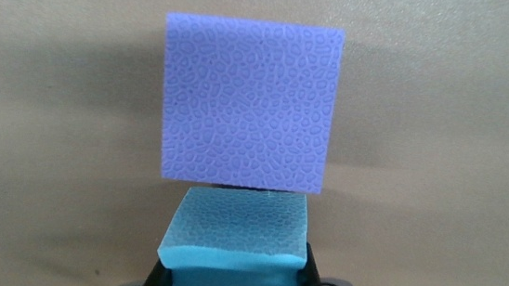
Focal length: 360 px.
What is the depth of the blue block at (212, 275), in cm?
13.7
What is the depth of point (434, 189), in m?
0.19
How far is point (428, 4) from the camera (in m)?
0.17
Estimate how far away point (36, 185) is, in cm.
19.3
